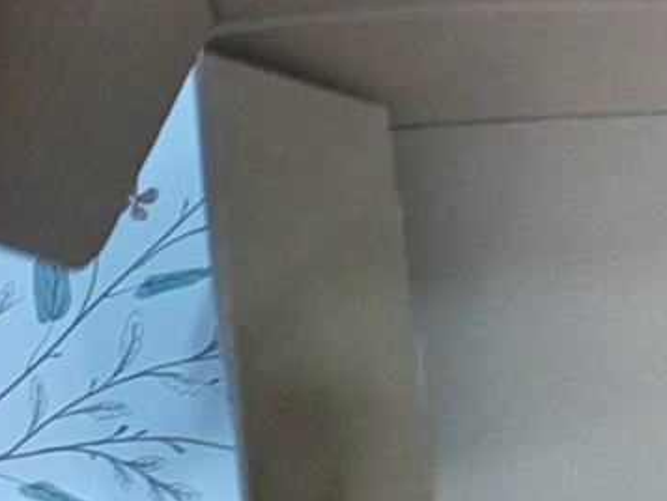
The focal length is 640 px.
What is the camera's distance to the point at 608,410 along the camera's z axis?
0.18 metres

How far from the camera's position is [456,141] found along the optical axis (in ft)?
0.63

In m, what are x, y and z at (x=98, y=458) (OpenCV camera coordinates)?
(-0.070, 0.063, 0.175)

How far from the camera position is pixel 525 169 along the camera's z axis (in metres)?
0.19

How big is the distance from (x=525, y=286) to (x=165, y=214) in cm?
11.1

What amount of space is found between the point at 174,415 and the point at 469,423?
86 millimetres

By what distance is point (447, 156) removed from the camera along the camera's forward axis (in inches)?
7.54

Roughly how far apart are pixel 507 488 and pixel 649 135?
0.12 metres

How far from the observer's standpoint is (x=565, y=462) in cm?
17.6

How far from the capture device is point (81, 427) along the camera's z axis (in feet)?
0.58

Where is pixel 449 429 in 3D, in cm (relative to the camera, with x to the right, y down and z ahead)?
(3.4, 5.2, 17.8)

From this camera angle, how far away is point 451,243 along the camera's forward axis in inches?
7.36

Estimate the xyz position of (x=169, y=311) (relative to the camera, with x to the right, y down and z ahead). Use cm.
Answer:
(-4.8, 1.8, 18.3)

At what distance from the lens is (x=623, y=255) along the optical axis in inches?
7.36

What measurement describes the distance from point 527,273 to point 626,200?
4.3 centimetres

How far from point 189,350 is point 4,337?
6.2 cm

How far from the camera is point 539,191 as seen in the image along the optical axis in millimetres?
190

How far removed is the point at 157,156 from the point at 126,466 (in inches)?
3.76
